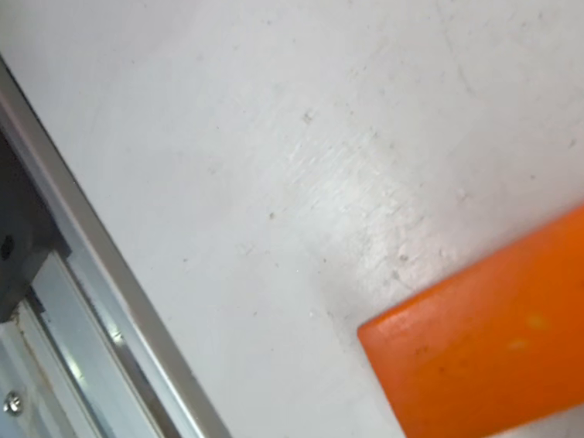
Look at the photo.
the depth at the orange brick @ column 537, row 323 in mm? 97 mm.
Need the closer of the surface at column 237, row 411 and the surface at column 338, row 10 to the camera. The surface at column 338, row 10.
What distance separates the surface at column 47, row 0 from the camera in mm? 213 mm.
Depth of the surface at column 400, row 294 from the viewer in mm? 139 mm.
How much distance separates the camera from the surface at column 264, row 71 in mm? 158 mm.
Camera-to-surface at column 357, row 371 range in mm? 147 mm.
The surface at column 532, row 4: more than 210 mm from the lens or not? No.
